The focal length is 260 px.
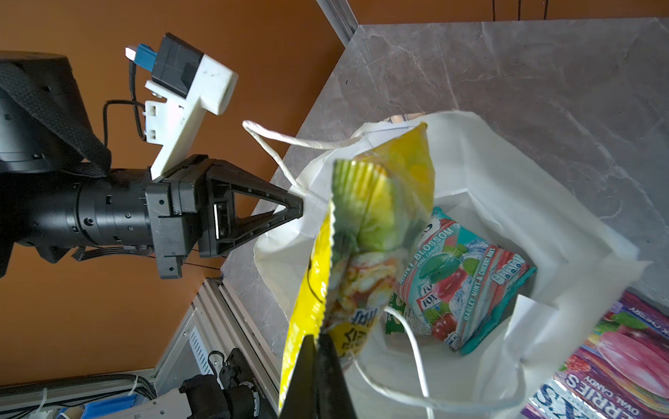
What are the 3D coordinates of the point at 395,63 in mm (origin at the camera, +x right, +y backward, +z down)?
(130, -555, -295)

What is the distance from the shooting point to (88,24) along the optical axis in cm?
35.4

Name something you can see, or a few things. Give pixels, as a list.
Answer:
- paper bag (514, 186)

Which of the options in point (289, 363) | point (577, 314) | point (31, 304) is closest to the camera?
point (289, 363)

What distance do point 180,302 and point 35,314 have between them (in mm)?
262

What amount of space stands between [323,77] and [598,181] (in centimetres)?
57.6

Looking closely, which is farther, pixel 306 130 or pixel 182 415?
pixel 306 130

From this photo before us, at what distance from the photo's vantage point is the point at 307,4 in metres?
0.570

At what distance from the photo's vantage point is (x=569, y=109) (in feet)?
1.216

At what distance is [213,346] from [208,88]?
600 millimetres

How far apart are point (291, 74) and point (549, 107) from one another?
1.642ft

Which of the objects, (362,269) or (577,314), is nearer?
(362,269)

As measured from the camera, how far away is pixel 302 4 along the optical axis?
561 mm

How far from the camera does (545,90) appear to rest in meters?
0.392

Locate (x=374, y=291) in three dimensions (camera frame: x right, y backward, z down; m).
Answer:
(0.013, -0.088, 0.025)

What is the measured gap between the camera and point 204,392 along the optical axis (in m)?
0.403

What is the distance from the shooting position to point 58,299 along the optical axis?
18.26 inches

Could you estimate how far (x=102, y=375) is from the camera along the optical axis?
1.928 feet
